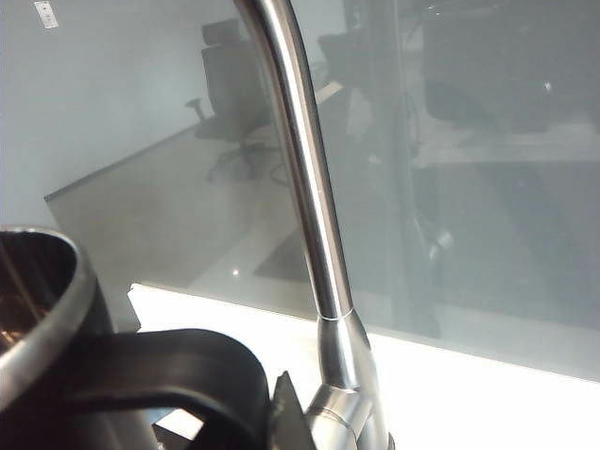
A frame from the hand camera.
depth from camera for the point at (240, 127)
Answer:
roughly 33cm
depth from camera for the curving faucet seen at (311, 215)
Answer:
roughly 25cm
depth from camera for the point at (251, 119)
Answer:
roughly 32cm
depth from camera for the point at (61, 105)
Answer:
roughly 40cm
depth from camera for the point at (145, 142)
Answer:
roughly 38cm
